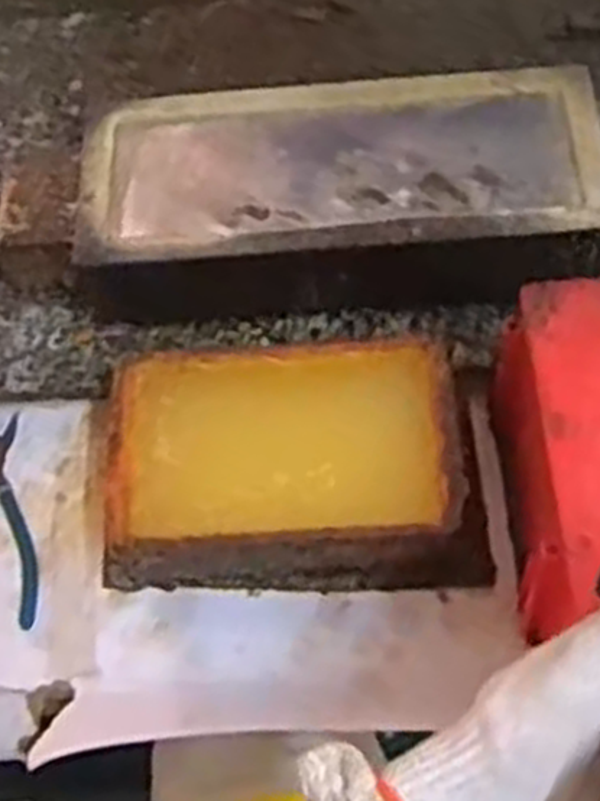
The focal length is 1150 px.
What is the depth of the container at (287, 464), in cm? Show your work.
Endpoints: (106, 461), (464, 461)
Real size ~ 21.5 cm
Apparent size = 464 - 106 = 358 px
Depth = focal length * real size / apparent size = 1150 * 21.5 / 358 = 69.1 cm
